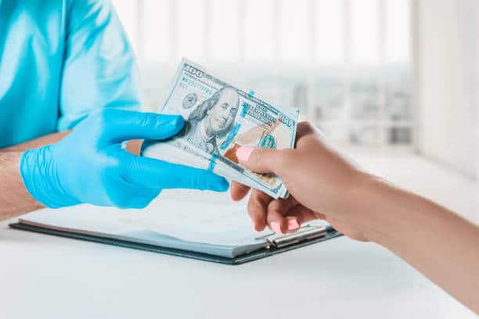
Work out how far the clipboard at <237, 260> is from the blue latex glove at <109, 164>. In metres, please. approximately 0.163 metres
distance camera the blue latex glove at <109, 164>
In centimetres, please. approximately 80.3 centimetres
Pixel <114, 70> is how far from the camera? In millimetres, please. approximately 1124 millimetres
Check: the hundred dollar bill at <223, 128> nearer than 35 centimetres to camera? nope
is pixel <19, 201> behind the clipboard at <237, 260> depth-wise yep
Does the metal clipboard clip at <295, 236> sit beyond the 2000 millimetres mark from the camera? nope
